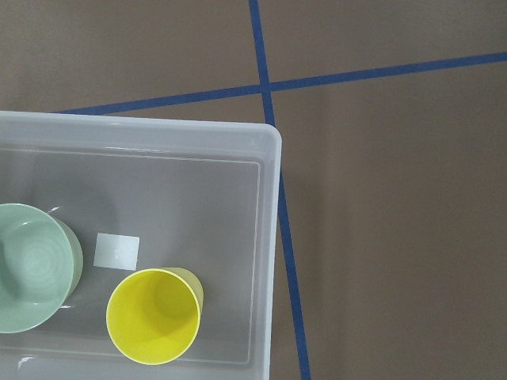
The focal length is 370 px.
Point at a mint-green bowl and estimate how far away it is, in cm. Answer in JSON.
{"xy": [41, 255], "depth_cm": 38.8}
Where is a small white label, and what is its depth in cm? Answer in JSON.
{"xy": [115, 249], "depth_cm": 39.1}
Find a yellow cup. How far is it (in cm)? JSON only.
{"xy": [155, 305], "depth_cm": 37.7}
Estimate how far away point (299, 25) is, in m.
0.405
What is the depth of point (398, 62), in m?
0.400
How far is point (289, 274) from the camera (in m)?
0.385
